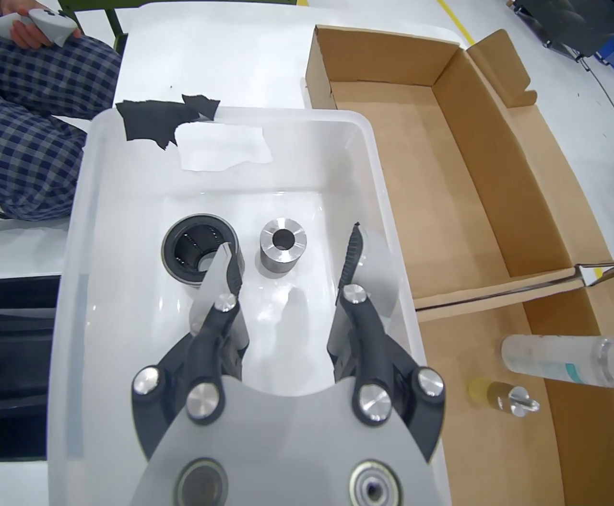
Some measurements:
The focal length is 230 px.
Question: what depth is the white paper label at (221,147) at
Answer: Estimated at 19.2cm.

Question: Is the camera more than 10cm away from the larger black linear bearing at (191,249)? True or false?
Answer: true

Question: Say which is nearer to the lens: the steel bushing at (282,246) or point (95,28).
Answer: The steel bushing at (282,246) is closer.

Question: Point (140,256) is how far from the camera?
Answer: Approximately 21.1cm.

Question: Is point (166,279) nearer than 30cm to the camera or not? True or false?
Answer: true

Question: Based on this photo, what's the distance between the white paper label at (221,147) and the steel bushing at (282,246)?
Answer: About 9.7cm apart.

